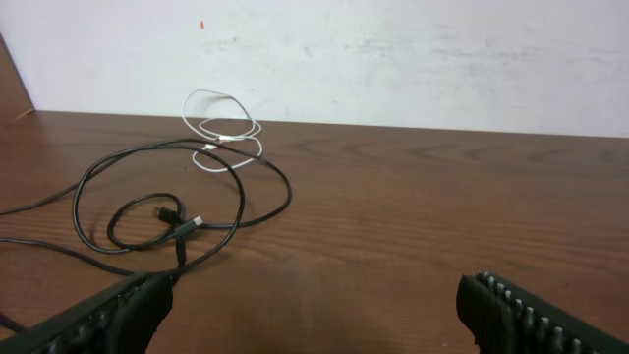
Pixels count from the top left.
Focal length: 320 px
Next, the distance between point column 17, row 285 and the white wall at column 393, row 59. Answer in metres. 0.567m
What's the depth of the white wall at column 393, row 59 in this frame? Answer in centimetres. 55.0cm
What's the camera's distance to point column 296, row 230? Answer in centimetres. 35.8cm
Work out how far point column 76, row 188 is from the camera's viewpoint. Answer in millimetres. 406mm
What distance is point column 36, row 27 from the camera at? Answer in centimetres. 53.9cm
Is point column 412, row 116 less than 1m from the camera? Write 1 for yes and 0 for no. 1
